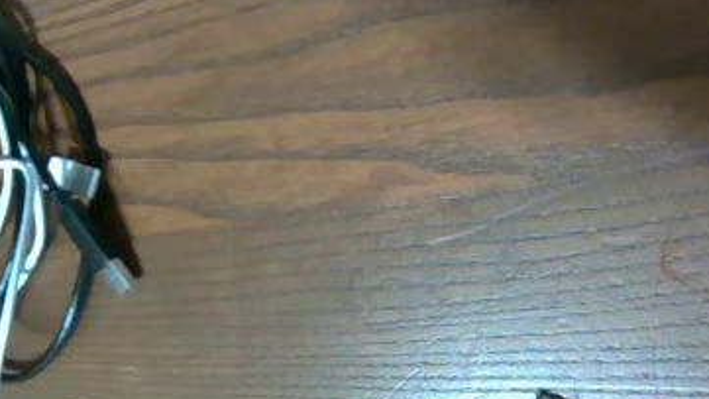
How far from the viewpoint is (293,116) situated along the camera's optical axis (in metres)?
0.207

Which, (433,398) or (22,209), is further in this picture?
(22,209)

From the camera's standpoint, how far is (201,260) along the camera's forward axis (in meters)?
0.226

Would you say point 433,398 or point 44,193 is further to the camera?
point 44,193

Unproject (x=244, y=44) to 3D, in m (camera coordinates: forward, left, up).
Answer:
(0.213, 0.037, 0.051)

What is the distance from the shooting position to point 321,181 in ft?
0.670

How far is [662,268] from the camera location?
166mm

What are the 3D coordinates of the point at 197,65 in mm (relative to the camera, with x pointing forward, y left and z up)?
(222, 55, 47)

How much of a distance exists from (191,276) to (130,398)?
6.2cm

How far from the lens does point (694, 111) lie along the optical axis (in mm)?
161

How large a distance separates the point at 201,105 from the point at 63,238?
91 millimetres

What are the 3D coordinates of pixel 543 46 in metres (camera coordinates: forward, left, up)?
(0.175, -0.049, 0.040)

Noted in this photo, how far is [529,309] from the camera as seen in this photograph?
179 millimetres

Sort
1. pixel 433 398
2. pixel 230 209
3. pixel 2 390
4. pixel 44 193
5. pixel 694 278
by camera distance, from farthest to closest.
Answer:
pixel 2 390 → pixel 44 193 → pixel 230 209 → pixel 433 398 → pixel 694 278

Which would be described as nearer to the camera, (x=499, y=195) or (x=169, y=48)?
(x=499, y=195)

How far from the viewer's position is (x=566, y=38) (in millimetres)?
173

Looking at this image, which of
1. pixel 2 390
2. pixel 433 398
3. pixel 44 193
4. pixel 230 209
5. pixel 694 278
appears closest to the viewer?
pixel 694 278

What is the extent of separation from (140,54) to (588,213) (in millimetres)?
163

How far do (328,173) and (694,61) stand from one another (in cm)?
10.1

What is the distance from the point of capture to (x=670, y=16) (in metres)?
0.163

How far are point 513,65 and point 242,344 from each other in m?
0.127

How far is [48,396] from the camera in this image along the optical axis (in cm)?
26.7

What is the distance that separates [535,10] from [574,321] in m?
0.083
